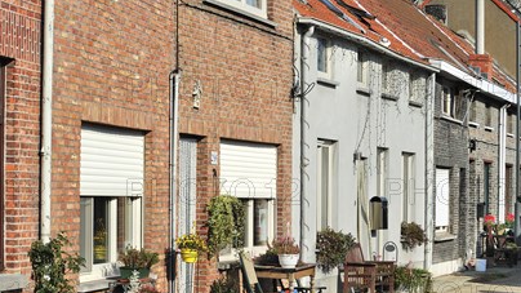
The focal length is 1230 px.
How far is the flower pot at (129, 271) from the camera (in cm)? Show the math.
Edge pixels: (119, 272), (149, 272)
True size ≈ 34.2 cm
Size in pixels = 149 - 119 = 30 px
Depth = focal length * true size / size in pixels = 1230 * 34.2 / 30 = 1402.2 cm
